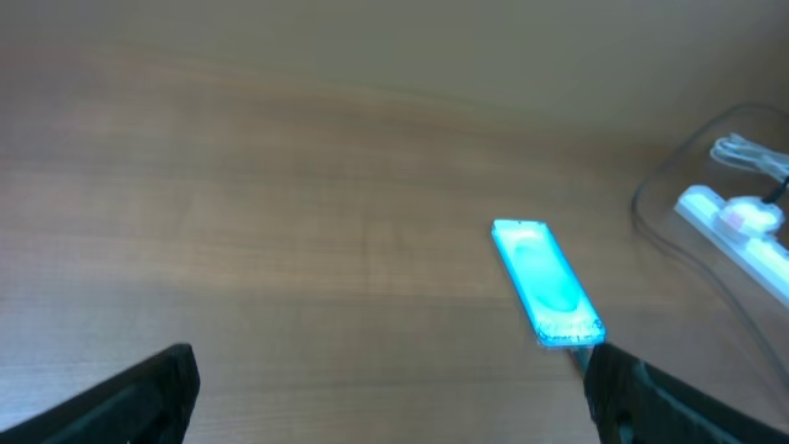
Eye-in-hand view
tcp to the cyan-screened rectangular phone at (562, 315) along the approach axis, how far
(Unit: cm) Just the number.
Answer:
22.0
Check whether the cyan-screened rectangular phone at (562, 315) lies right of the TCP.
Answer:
yes
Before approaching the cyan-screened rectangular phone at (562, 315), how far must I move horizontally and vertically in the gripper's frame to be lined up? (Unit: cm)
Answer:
right: 15.4, down: 16.4
